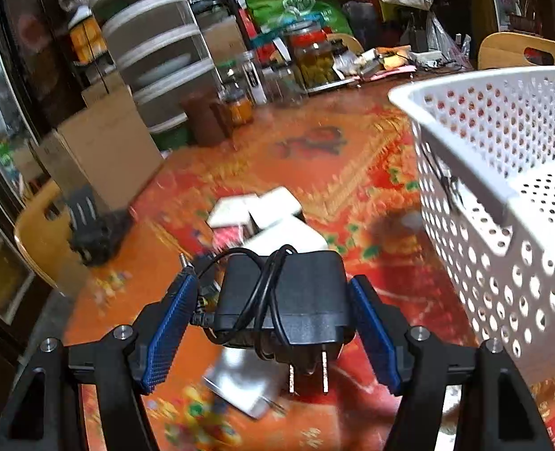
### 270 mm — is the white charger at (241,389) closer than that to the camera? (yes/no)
Yes

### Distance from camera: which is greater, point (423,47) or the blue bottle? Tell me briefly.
This photo doesn't show any blue bottle.

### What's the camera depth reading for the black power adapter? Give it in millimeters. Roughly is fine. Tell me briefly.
The z-distance from the camera to the black power adapter is 112 mm.

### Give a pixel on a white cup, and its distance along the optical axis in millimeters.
I can't find the white cup in this picture.

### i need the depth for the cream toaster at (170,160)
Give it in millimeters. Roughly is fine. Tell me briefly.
This image doesn't seem to have a cream toaster in it.

